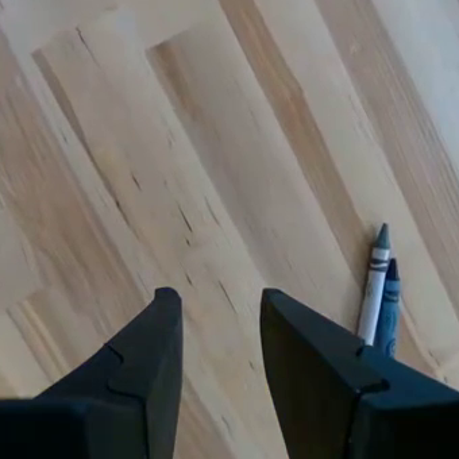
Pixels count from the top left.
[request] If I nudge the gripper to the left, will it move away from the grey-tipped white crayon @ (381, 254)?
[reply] Yes
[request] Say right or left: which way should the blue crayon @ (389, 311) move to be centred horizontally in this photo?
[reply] Left
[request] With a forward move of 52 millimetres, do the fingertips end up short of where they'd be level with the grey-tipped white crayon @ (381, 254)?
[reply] Yes
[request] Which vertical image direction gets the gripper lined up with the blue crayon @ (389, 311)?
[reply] Down
